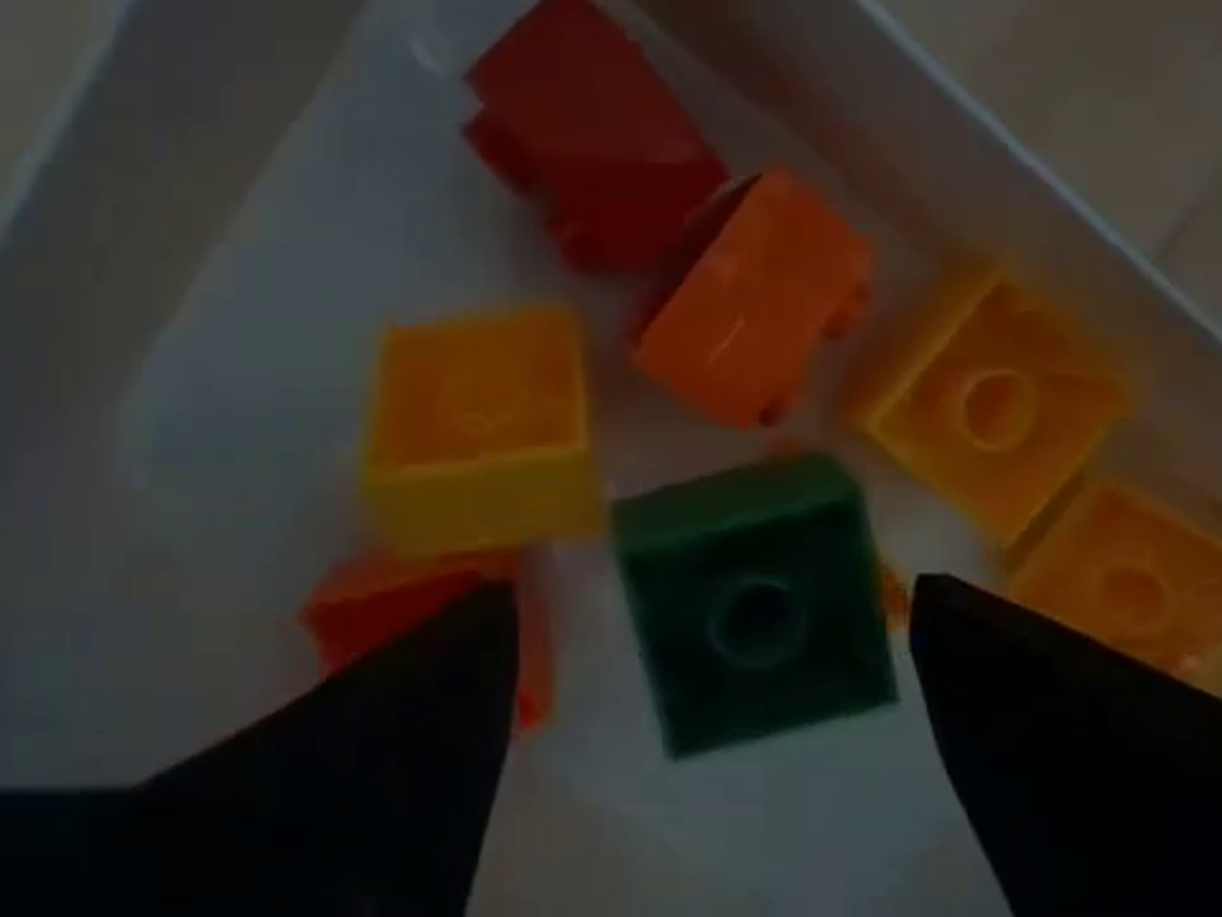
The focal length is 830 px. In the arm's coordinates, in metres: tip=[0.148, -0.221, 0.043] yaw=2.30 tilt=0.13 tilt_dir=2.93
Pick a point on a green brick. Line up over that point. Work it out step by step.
Green brick: pixel (749, 604)
Spot straight below the gripper: (716, 595)
Error right in the picture ≈ 0.006 m
Error up in the picture ≈ -0.003 m
Picture right, in the arm's axes = (cos(yaw), sin(yaw)) = (cos(2.30), sin(2.30)) = (-0.666, 0.746)
Picture up, in the arm's axes = (-sin(yaw), cos(yaw)) = (-0.746, -0.666)
Move = error right * picture right + error up * picture up = 0.006 * (-0.666, 0.746) + (-0.003) * (-0.746, -0.666) = (-0.002, 0.006) m
Goal = tip + move = (0.148, -0.221) + (-0.002, 0.006) = (0.146, -0.215) m
Distance to move = sqrt((-0.002)^2 + 0.006^2) = 0.006 m
Lined up before the move (within 0.02 m)? 0.006 < 0.02, so yes
